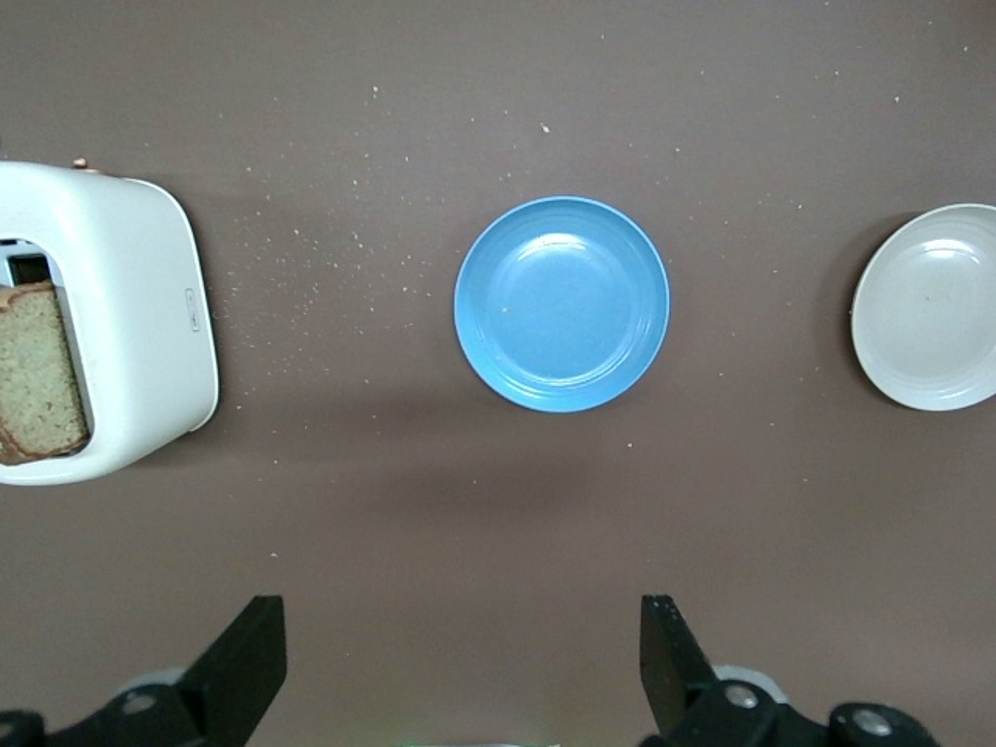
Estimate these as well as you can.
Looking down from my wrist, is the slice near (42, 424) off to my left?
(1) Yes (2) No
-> 1
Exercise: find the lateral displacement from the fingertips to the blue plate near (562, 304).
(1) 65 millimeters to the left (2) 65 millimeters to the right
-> 2
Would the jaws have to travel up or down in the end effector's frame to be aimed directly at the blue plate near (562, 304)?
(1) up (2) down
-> 1
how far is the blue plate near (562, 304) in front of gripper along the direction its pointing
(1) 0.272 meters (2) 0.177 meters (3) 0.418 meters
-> 3
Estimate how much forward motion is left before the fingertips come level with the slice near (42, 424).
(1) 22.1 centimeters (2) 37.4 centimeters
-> 1
